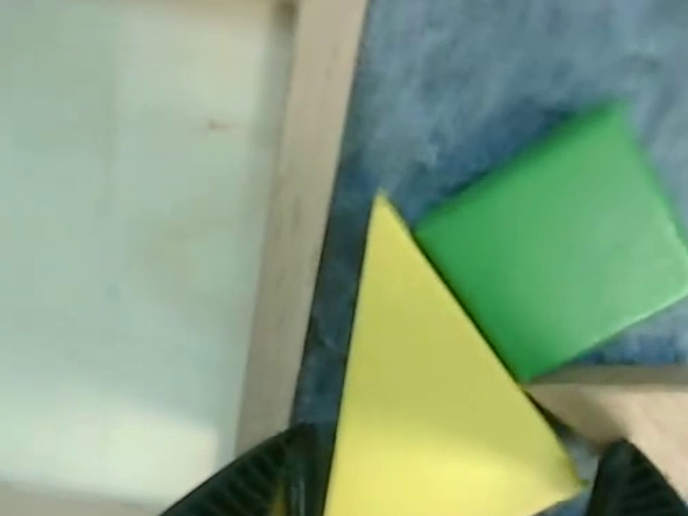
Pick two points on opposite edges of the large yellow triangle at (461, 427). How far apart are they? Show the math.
True size ≈ 4.0 cm
Edge pixels: (342, 409), (558, 443)
Size in the image = √((558 - 342)² + (443 - 409)²) = 219 px
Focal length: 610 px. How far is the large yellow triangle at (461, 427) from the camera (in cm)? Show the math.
Distance = focal length · true size / size in the image = 610 · 4.0 / 219 = 11.1 cm
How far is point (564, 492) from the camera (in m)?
0.12
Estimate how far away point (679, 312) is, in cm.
11.2
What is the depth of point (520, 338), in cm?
10.6
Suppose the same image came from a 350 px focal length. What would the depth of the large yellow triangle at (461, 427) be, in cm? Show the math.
Distance = focal length · true size / size in the image = 350 · 4.0 / 219 = 6.4 cm
